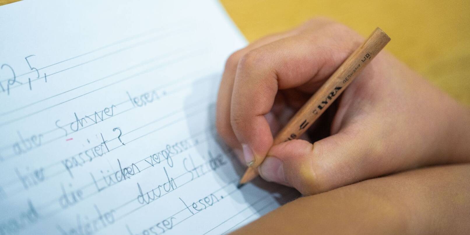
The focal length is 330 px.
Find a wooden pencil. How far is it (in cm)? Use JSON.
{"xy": [327, 92], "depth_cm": 15.8}
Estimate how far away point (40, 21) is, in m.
0.154
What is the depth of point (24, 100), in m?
0.143
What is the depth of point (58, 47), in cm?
15.4
